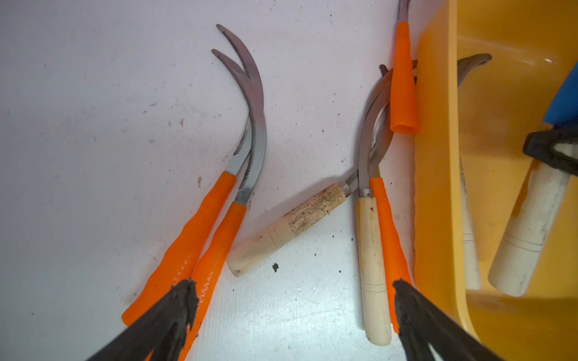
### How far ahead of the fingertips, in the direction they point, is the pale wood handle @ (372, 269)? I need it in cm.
7.3 cm along the approach axis.

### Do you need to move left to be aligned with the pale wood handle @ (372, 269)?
No

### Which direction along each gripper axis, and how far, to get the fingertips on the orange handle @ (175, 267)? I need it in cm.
In the end effector's own frame, reaching the orange handle @ (175, 267) takes a move of 10.1 cm left, 5.9 cm down and 6.4 cm forward.

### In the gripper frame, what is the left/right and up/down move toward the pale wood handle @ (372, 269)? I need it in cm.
The alignment correction needed for the pale wood handle @ (372, 269) in the gripper's frame is 7.9 cm right and 7.3 cm down.

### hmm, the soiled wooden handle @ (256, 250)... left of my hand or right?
I'd say left.

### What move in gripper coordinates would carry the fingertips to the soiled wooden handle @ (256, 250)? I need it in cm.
Go 3.0 cm left, 5.0 cm down and 7.4 cm forward.

